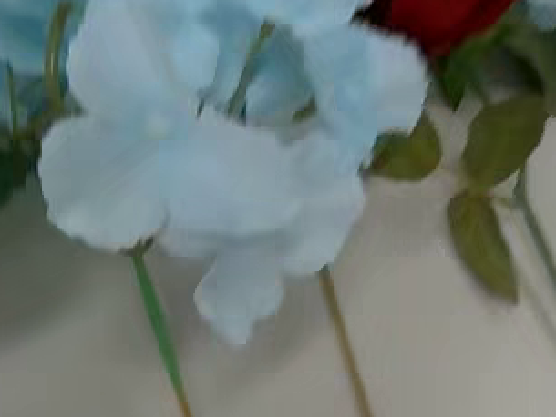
To hide the broad green leaf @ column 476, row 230, which half of the photo should you cover, the left or right?
[A] right [B] left
A
Rotate the picture 90 degrees clockwise: which edge, bottom or top, is the broad green leaf now closer to?
[A] top [B] bottom
B
